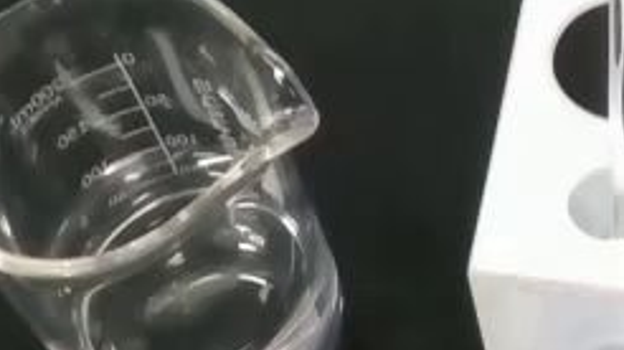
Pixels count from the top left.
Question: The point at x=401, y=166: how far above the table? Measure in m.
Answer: about 0.000 metres

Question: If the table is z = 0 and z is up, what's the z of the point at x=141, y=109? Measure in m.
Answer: about 0.053 metres

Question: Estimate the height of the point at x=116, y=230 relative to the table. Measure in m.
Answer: about 0.024 metres

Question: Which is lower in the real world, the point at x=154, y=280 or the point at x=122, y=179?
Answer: the point at x=122, y=179

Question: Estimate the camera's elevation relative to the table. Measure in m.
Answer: about 0.334 metres

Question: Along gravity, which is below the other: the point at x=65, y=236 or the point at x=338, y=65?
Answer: the point at x=338, y=65

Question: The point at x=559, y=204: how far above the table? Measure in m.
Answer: about 0.088 metres

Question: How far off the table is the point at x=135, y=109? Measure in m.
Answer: about 0.054 metres

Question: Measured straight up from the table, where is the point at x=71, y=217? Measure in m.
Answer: about 0.035 metres

